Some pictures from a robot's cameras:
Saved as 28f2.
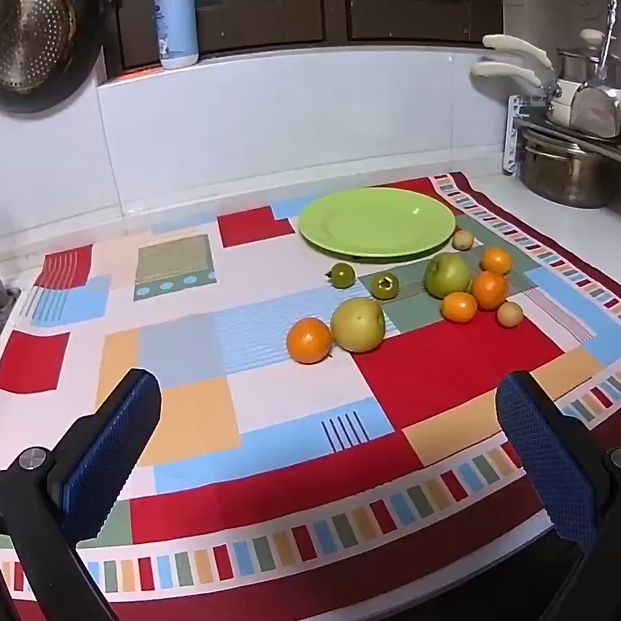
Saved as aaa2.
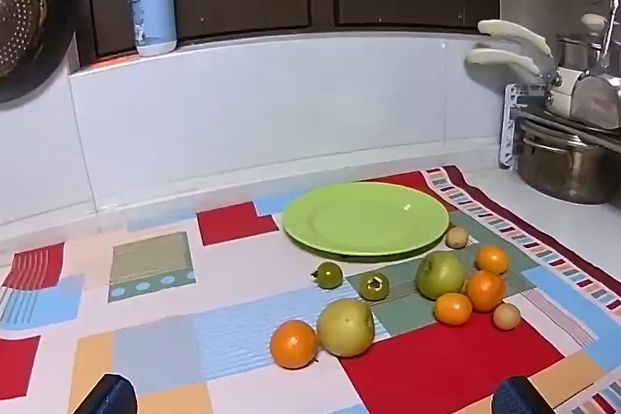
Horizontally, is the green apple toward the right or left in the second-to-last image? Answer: right
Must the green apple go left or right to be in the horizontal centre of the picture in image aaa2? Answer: left
